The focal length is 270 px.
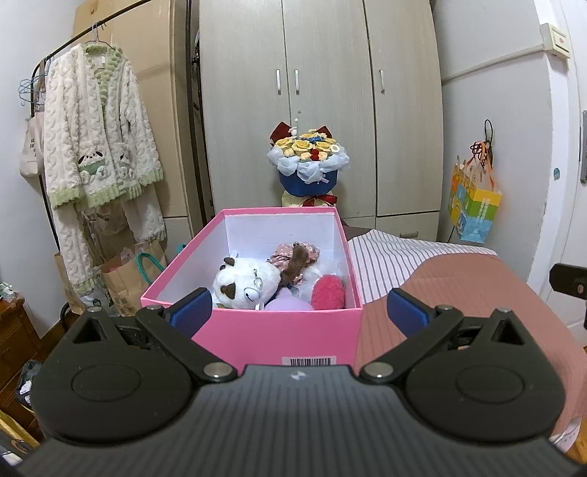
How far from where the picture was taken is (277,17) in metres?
0.865

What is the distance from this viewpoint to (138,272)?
0.982 m

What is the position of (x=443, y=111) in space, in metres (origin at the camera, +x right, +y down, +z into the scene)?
(0.697, -0.543, 1.082)

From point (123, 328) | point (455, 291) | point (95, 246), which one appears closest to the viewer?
point (123, 328)

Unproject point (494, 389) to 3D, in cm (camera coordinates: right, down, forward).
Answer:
(4.7, 3.8, 4.3)

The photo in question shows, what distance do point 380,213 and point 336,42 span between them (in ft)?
2.493

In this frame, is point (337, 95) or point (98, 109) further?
point (337, 95)

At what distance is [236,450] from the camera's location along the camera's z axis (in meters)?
0.036

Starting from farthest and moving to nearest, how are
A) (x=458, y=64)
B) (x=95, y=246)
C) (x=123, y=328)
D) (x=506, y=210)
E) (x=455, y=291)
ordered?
(x=95, y=246) → (x=458, y=64) → (x=506, y=210) → (x=455, y=291) → (x=123, y=328)

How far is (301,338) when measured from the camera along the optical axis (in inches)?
8.44

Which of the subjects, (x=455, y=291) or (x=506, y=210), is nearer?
(x=455, y=291)

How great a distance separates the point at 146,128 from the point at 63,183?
46.2 centimetres

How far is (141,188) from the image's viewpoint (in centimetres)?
102.2

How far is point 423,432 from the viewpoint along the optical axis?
0.123 feet

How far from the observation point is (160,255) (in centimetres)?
114.4

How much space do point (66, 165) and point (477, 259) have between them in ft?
3.755

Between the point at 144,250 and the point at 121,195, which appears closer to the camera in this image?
the point at 121,195

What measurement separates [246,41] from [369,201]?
849mm

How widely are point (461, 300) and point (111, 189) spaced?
41.87 inches

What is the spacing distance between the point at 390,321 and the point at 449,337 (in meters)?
0.289

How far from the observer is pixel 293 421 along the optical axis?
0.044 m

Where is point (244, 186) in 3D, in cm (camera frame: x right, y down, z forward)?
(-21.1, -16.1, 109.9)

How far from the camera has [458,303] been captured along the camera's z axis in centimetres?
35.2
